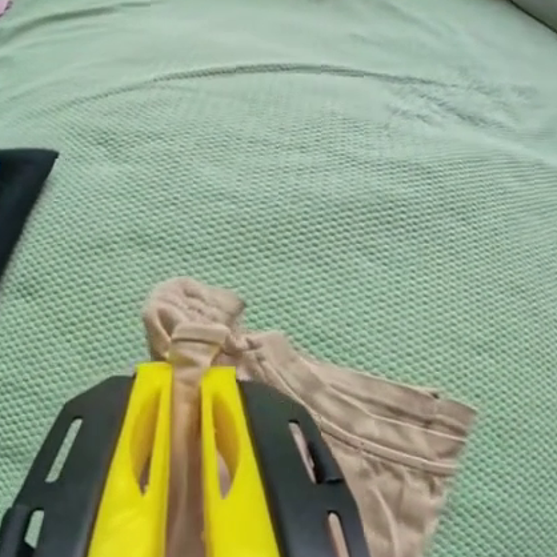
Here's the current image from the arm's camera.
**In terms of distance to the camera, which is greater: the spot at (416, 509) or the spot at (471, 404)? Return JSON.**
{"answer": "spot at (471, 404)"}

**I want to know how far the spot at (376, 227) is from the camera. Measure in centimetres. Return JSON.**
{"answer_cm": 31.1}

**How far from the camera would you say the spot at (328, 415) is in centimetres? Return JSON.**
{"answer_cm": 21.5}

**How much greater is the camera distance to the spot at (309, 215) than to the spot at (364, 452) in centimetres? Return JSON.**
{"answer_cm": 10.2}

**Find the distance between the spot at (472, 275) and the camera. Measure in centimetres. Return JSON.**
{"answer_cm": 30.4}

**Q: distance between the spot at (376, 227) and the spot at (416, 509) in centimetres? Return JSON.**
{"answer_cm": 21.3}

